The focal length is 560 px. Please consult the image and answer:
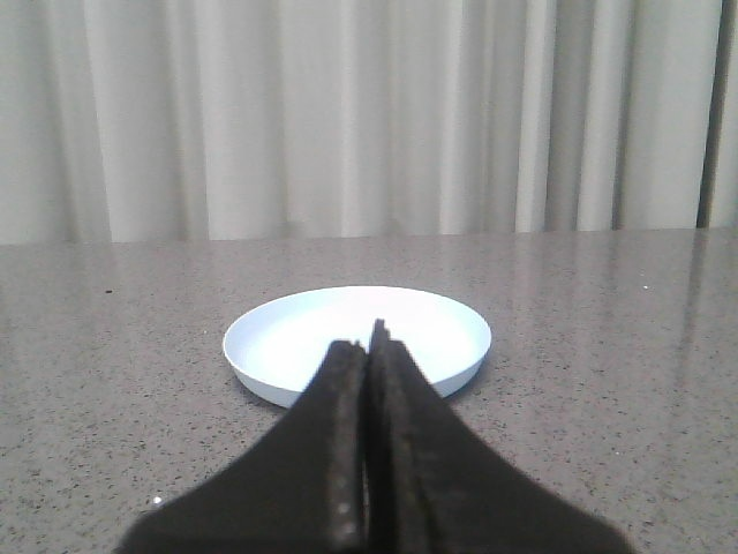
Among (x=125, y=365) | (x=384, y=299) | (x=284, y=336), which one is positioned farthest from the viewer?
(x=384, y=299)

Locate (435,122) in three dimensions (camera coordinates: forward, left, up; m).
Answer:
(0.736, -0.085, 0.167)

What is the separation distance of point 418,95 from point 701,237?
39.6 centimetres

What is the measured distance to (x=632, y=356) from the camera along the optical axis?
0.392 meters

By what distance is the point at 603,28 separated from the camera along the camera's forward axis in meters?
0.710

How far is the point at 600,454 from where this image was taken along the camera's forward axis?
0.287 m

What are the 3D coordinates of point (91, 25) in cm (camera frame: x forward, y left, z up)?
(68.5, 33.4, 27.0)

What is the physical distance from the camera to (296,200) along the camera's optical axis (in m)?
0.764

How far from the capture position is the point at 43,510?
0.257 meters

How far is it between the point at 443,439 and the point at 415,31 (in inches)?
27.61

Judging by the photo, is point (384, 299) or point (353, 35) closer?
point (384, 299)

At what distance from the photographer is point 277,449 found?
0.240 feet

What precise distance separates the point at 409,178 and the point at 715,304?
0.392m

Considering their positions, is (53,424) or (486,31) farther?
(486,31)

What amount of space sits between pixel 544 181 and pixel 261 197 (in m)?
0.378

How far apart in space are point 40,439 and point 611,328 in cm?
39.1

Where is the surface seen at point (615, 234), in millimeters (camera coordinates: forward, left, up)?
(735, -317, 21)

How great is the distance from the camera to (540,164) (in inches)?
29.30

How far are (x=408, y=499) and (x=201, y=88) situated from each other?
72.1 centimetres

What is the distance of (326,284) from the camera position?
57.0 cm

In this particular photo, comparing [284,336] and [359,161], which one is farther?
[359,161]

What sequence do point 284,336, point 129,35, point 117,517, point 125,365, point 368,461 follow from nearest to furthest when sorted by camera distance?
point 368,461, point 117,517, point 125,365, point 284,336, point 129,35

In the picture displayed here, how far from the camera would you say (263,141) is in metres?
0.733
